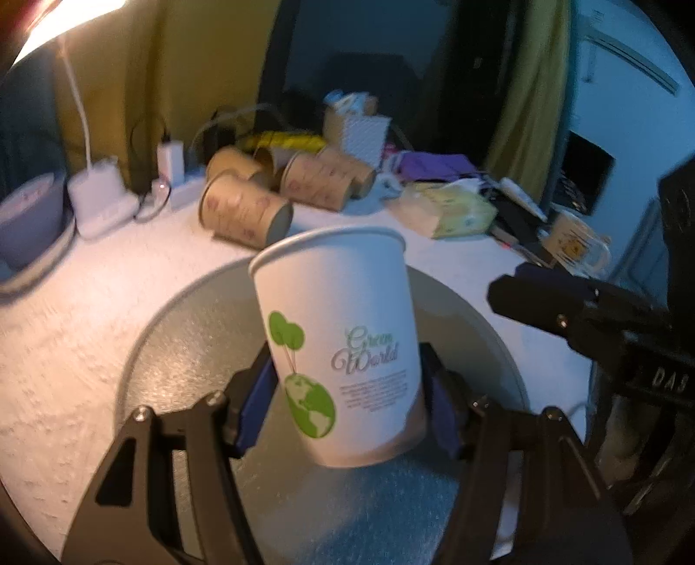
### Can you tell how far pixel <203, 425> is from the camera, in millimetres?
60 millimetres.

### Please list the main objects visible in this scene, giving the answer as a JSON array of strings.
["paper cups", "round grey surface", "table", "bowl", "tissue packet", "mug", "curtains", "white plug or adapter", "purple item", "black gripper"]

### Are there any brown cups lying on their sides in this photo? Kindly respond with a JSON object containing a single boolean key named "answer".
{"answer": true}

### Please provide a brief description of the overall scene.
A black two-fingered gripper is positioned around an item above a round grey surface on a pale table. Various household objects are scattered towards the back of the table, with yellowish curtains behind them. Warm light falls on the left side, while the right side appears cooler and bluer.

### what is distance of pixel <267, 134> to the camera
Measure in millimetres.
398 millimetres.

### From where this photo was taken, how far away is the round grey tray located at <182, 347>, in millimetres?
162 millimetres.

